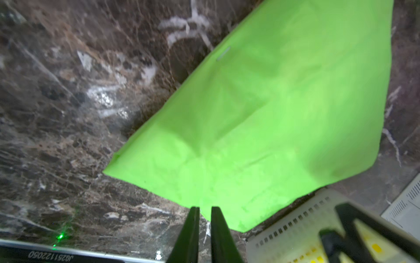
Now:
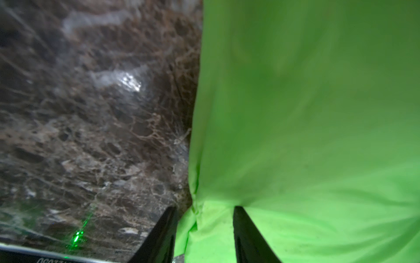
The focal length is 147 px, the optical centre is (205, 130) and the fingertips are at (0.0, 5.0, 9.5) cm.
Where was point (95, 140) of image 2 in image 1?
[95, 145]
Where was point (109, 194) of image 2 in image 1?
[100, 183]
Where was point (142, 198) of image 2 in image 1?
[123, 185]
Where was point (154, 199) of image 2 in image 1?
[131, 185]
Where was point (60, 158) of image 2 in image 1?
[70, 159]
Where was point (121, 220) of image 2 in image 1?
[107, 205]
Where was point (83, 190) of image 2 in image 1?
[81, 181]
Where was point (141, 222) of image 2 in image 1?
[122, 206]
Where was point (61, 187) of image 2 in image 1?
[66, 180]
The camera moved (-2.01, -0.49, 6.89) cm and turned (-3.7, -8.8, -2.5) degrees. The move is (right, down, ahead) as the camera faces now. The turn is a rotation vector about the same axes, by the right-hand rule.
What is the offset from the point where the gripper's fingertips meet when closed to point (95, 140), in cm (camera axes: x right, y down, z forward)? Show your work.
Match in image 1: (95, 145)
Lens distortion: small
Corrected for the turn = (95, 145) rotated by (3.7, 8.8, 2.5) degrees = (127, 131)
Disparity in x = 127 - 95 = 32 px
Pixels from centre = 127 - 205 = -78 px
Depth = (focal length × move right - pixels from centre × move ahead) / disparity = (147 × (-2.01) - (-78) × 6.89) / 32 = (-295.47 - (-537.42)) / 32 = 241.95 / 32 = 7.6 cm
Right of the camera = (x - centre x) × depth / focal length = (95 - 205) × 7.6 / 147 = -5.7 cm
Down from the camera = (y - centre y) × depth / focal length = (140 - 130) × 7.6 / 147 = 0.5 cm
Offset = (right, down, depth) - fingertips = (-5.7, 0.5, 7.6) - (0.0, 5.0, 9.5) = (-5.7, -4.5, -1.9) cm
Between the fingers? no
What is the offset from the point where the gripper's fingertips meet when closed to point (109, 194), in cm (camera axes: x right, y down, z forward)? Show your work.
Match in image 1: (100, 183)
Lens distortion: small
Corrected for the turn = (100, 183) rotated by (3.7, 8.8, 2.5) degrees = (131, 165)
Disparity in y = 165 - 194 = -29 px
Pixels from centre = 165 - 130 = 35 px
Depth = (focal length × move down - pixels from centre × move ahead) / disparity = (147 × (-0.49) - 35 × 6.89) / (-29) = (-72.03 - 241.15) / (-29) = -313.18 / (-29) = 10.8 cm
Right of the camera ≈ -7.1 cm
Down from the camera ≈ 4.3 cm
Offset = (right, down, depth) - fingertips = (-7.1, 4.3, 10.8) - (0.0, 5.0, 9.5) = (-7.1, -0.7, 1.3) cm
Between the fingers? no
